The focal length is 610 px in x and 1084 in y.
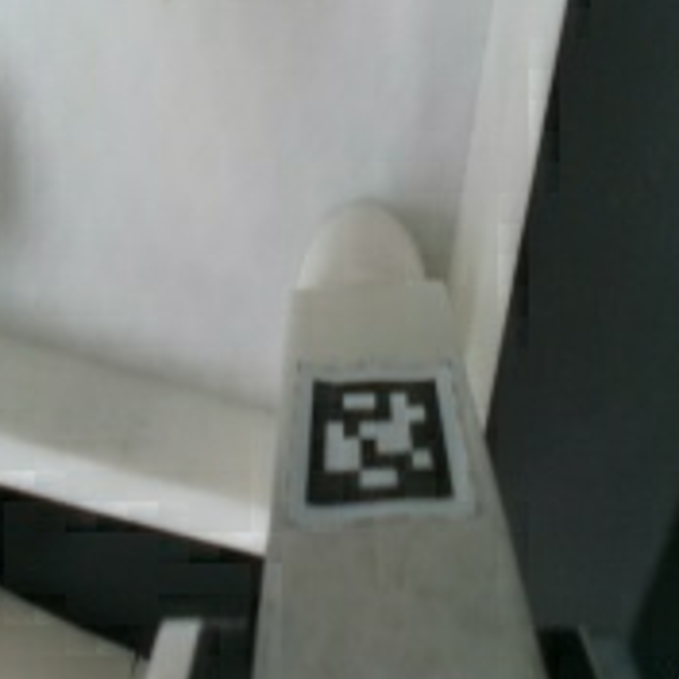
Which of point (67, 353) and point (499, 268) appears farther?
point (67, 353)

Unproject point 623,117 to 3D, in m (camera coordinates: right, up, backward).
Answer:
(0.066, 0.029, -0.141)

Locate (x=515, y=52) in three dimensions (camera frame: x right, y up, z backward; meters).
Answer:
(0.033, 0.030, -0.114)

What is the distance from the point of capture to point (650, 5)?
0.135 meters

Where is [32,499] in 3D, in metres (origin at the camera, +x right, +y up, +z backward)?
(-0.083, -0.024, -0.167)

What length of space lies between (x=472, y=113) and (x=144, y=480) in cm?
8.9

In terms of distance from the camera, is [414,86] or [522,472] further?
[522,472]

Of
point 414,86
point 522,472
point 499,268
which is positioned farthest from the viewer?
point 522,472

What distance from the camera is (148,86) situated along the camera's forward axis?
0.139 m

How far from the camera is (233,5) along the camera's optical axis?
0.134 metres

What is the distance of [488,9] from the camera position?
0.133 metres

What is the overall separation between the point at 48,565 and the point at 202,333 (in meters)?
0.062

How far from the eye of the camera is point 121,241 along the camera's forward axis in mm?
148

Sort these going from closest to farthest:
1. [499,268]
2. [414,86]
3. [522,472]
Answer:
[499,268] → [414,86] → [522,472]

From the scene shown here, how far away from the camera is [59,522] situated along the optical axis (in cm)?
16.8

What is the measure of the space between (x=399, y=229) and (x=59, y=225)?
81 mm

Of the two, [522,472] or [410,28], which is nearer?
[410,28]

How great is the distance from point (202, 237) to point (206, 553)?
5.3 cm

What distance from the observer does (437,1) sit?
0.437 feet

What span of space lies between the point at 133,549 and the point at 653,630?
14.9cm

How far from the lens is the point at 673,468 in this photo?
0.163 metres

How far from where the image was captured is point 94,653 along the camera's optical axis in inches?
6.75

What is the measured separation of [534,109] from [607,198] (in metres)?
0.046
